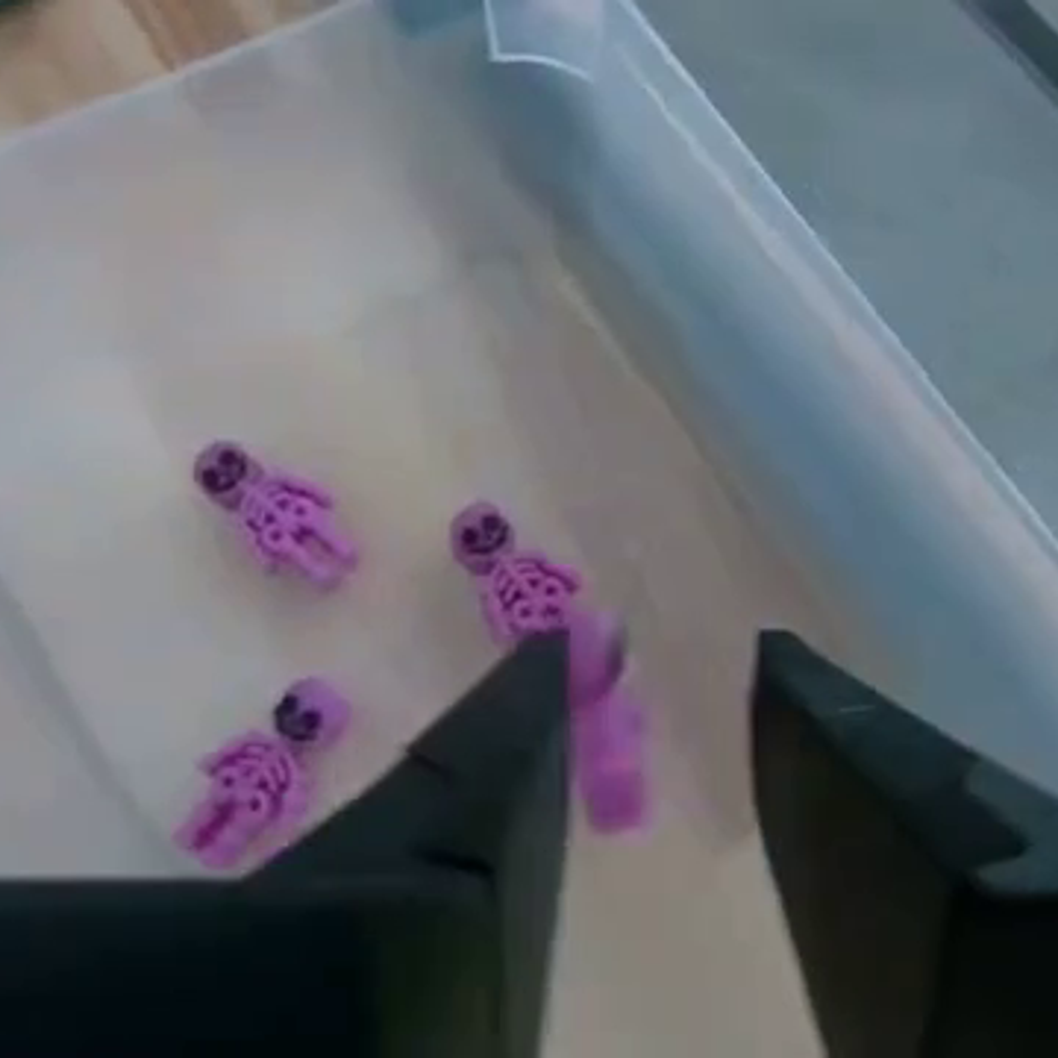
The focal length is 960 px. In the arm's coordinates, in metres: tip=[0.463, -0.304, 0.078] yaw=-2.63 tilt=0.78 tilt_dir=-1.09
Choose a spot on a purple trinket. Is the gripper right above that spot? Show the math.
Purple trinket: at (606, 721)
Going straight down, the gripper lands at: (632, 777)
Gap right in the image ≈ -0.005 m
Gap up in the image ≈ 0.010 m
Image right, in the arm's axes = (cos(yaw), sin(yaw)) = (cos(-2.63), sin(-2.63)) = (-0.872, -0.490)
Image up, in the arm's axes = (-sin(yaw), cos(yaw)) = (0.490, -0.872)
Move = gap right * image right + gap up * image up = -0.005 * (-0.872, -0.490) + 0.010 * (0.490, -0.872) = (0.009, -0.006) m
New position = tip + move = (0.463, -0.304) + (0.009, -0.006) = (0.472, -0.310) m
Length of the move = sqrt(0.009^2 + (-0.006)^2) = 0.011 m
Lined up (within 0.02 m)? 0.011 < 0.02, so yes
